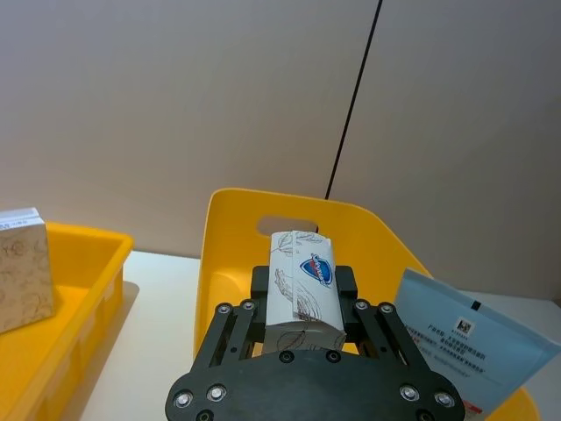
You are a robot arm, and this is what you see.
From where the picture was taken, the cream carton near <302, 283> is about 15.6 centimetres away.
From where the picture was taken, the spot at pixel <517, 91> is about 40.6 centimetres away.
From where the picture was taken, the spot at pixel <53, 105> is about 37.1 centimetres away.
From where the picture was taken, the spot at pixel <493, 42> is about 38.1 centimetres away.
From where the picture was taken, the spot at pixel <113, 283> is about 32.4 centimetres away.
